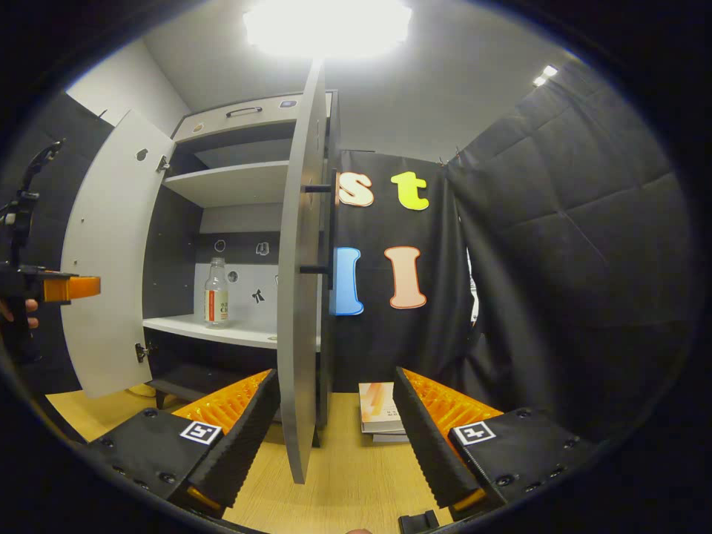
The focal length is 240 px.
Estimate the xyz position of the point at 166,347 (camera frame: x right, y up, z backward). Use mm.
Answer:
(-560, -272, -495)

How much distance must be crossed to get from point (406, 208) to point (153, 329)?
113.0cm

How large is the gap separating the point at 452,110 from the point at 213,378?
207.4 centimetres

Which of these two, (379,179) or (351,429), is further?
(379,179)

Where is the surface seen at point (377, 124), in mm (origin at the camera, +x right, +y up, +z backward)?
(159, 1028, -1242)

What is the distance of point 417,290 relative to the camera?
3.161 feet

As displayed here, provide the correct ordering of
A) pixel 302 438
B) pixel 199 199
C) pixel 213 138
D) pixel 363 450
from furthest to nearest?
pixel 199 199 > pixel 213 138 > pixel 363 450 > pixel 302 438

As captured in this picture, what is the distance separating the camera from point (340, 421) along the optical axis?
0.55 m

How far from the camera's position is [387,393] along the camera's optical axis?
592 mm

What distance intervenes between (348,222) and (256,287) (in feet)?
1.61

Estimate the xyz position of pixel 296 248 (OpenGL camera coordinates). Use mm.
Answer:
(-54, 19, -210)

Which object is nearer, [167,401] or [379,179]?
[167,401]

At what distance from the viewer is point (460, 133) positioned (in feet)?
4.15

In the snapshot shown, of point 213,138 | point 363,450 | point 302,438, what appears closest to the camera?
point 302,438

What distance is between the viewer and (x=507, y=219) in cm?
75.3

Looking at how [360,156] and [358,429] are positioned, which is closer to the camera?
[358,429]

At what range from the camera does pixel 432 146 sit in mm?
1250

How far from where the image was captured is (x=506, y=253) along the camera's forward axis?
0.78 m

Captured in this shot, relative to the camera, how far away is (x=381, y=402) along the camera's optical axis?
53.2 centimetres

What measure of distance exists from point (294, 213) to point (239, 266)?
61.1 cm

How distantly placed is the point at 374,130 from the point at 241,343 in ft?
4.76

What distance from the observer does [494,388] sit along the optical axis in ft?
2.28

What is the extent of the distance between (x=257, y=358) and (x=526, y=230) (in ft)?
3.40
